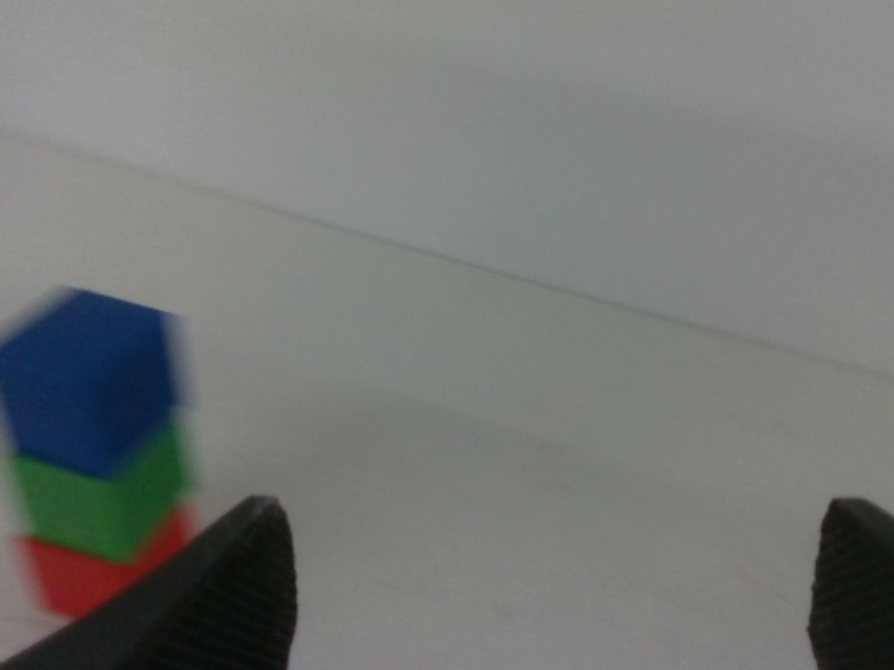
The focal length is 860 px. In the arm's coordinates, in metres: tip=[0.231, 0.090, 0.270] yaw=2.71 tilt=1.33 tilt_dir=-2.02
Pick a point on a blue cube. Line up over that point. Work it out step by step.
Blue cube: pixel (81, 366)
Spot straight below the gripper: below the picture
Gap right in the picture ~ -0.161 m
Gap up in the picture ~ 0.182 m
Picture right, in the arm's axes = (cos(yaw), sin(yaw)) = (cos(2.71), sin(2.71)) = (-0.908, 0.418)
Picture up, in the arm's axes = (-sin(yaw), cos(yaw)) = (-0.418, -0.908)
Move = gap right * picture right + gap up * picture up = -0.161 * (-0.908, 0.418) + 0.182 * (-0.418, -0.908) = (0.070, -0.233) m
New position = tip + move = (0.231, 0.090) + (0.070, -0.233) = (0.301, -0.143) m
Distance to move = sqrt(0.070**2 + (-0.233)**2) = 0.243 m
Lined up before the move (within 0.02 m)? 0.243 >= 0.02, so no
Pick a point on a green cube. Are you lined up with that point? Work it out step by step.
Green cube: pixel (98, 515)
Spot straight below the gripper: below the picture
Gap right in the picture ~ -0.161 m
Gap up in the picture ~ 0.169 m
Picture right, in the arm's axes = (cos(yaw), sin(yaw)) = (cos(2.71), sin(2.71)) = (-0.908, 0.418)
Picture up, in the arm's axes = (-sin(yaw), cos(yaw)) = (-0.418, -0.908)
Move = gap right * picture right + gap up * picture up = -0.161 * (-0.908, 0.418) + 0.169 * (-0.418, -0.908) = (0.076, -0.221) m
New position = tip + move = (0.231, 0.090) + (0.076, -0.221) = (0.307, -0.131) m
Distance to move = sqrt(0.076**2 + (-0.221)**2) = 0.234 m
Lined up (within 0.02 m)? 0.234 >= 0.02, so no
